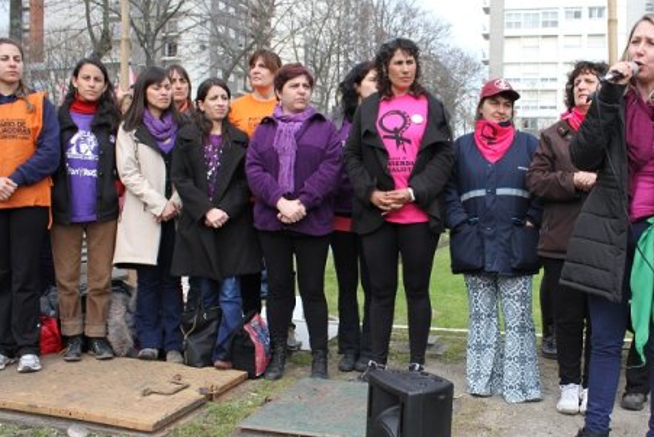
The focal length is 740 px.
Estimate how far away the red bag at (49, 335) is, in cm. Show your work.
Opposite edges: (50, 315), (50, 354)
Actual span: about 28.4 cm
Apparent span = 354 - 315 = 39 px
Depth = focal length * actual span / apparent span = 740 * 28.4 / 39 = 538.9 cm
